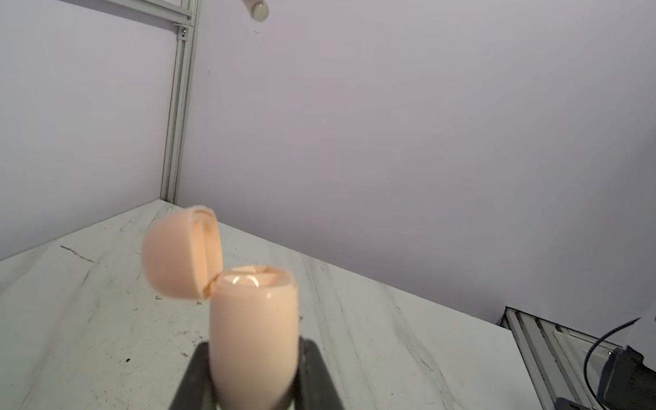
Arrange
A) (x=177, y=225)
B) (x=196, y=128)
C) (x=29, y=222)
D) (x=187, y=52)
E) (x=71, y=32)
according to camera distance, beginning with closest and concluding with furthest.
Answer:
(x=177, y=225)
(x=71, y=32)
(x=29, y=222)
(x=187, y=52)
(x=196, y=128)

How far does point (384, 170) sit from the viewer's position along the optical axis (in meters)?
0.74

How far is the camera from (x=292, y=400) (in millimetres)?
90

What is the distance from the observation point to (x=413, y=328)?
2.018 feet

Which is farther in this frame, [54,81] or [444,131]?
[444,131]

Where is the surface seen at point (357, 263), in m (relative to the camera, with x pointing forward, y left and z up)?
(0.804, -0.052, -0.107)

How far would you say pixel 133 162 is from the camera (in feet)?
2.34

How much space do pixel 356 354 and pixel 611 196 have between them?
48.1cm

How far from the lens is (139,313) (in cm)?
46.1

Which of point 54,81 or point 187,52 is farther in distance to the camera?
point 187,52

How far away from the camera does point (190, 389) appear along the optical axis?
7.8cm

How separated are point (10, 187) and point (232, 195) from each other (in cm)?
43.2

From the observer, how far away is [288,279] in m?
0.09

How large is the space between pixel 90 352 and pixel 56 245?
24.2cm

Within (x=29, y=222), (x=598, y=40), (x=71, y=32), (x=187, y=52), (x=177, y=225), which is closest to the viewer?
(x=177, y=225)

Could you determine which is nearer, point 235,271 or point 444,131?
point 235,271

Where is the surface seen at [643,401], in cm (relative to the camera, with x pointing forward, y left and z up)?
(40.4, -26.7, -15.5)

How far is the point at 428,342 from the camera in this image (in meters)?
0.59

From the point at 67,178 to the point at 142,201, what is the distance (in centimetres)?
22.1

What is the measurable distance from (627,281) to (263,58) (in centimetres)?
72.1

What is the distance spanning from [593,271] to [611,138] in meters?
0.21

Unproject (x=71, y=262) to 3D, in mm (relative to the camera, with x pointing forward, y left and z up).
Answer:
(508, 384, -83)

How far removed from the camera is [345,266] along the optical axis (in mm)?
811
